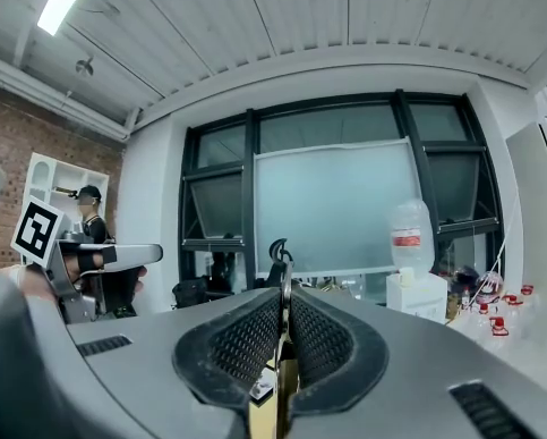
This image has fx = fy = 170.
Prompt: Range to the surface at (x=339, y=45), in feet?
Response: 3.5

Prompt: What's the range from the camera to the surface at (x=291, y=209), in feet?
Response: 5.3

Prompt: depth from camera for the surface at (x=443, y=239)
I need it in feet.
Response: 3.5

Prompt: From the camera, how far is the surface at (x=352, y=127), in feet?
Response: 5.0

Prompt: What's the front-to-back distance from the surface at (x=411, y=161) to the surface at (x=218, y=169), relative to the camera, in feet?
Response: 1.7

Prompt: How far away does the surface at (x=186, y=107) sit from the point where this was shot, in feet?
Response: 5.5

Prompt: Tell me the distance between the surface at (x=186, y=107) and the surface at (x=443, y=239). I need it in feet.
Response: 9.8

